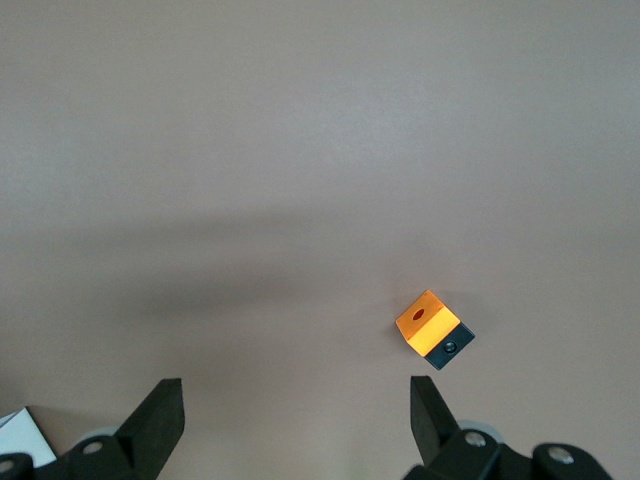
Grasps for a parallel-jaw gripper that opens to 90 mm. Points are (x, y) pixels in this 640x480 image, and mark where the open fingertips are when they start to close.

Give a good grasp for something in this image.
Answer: [[409, 349], [454, 305]]

